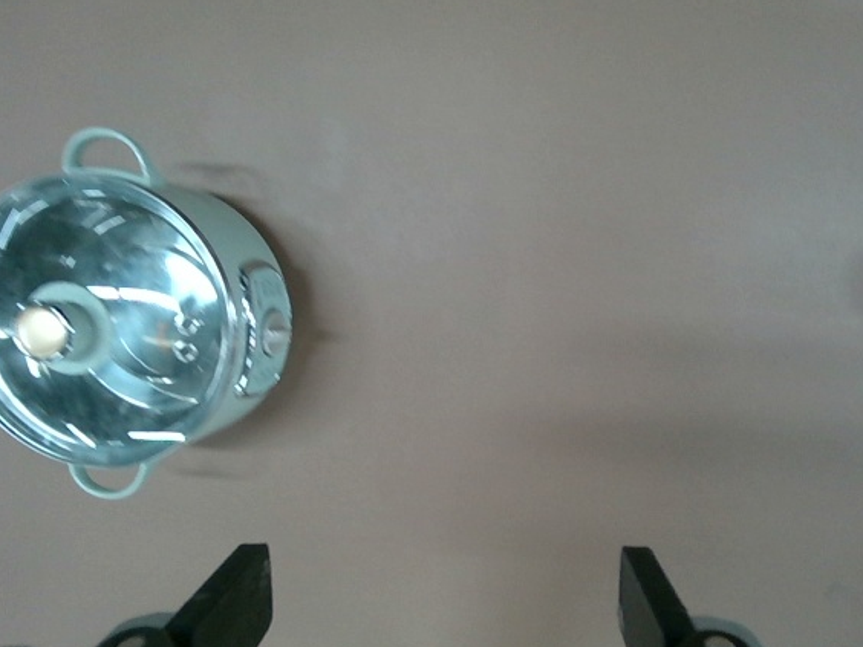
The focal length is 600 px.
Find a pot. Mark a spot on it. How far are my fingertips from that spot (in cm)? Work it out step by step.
Where the fingertips would meet: at (445, 579), depth ≈ 16.4 cm
Pot: at (138, 303), depth ≈ 53.9 cm
Ahead = object depth - fingertip depth = 53.9 - 16.4 = 37.5 cm
Right of the fingertips ≈ -30.4 cm
Down from the fingertips ≈ -11.0 cm
Straight-line distance = √(ahead² + right² + down²) = √(37.5² + (-30.4)² + (-11.0)²) = 49.5 cm
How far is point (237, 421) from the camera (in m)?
0.626
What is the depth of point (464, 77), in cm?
56.4
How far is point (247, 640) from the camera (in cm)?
13.5
